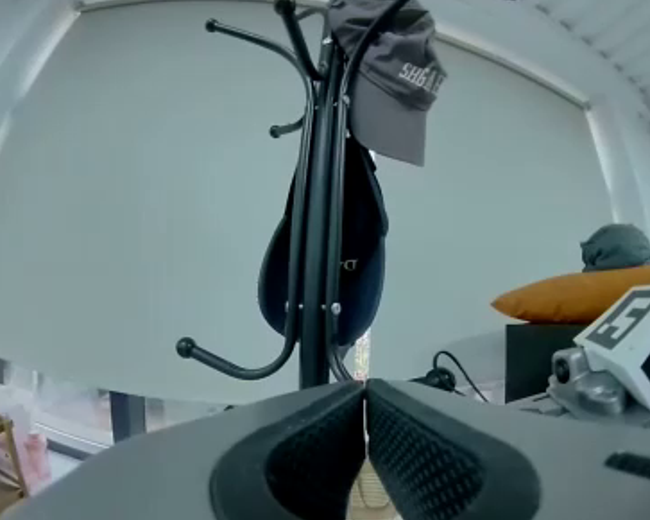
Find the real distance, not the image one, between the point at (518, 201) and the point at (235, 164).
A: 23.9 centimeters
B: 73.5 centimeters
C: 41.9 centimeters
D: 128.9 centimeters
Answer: D
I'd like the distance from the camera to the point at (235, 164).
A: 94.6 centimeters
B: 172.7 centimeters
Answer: A
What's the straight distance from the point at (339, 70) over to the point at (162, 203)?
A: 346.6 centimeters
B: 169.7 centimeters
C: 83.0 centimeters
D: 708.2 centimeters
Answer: C
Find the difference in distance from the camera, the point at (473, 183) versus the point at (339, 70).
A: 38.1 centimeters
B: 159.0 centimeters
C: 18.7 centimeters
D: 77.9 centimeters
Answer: D
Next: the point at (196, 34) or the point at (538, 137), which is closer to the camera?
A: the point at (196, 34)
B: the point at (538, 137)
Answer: A
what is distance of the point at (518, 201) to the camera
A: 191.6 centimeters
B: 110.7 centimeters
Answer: B
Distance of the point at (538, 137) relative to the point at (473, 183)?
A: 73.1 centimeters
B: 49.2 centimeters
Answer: A
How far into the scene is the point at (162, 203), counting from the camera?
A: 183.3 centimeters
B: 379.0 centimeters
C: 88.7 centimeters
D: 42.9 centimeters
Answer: C
